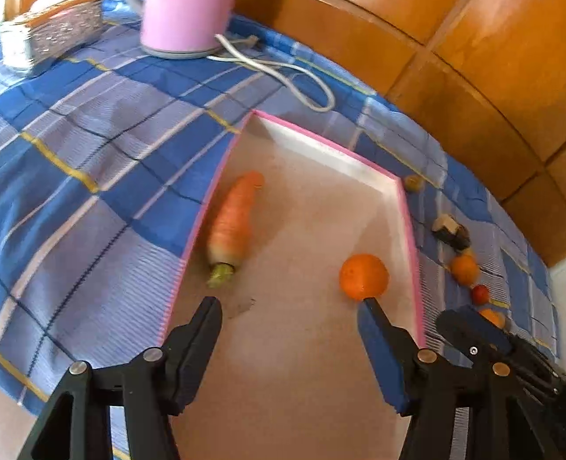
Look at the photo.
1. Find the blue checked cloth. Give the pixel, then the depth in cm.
(70, 152), 19 centimeters
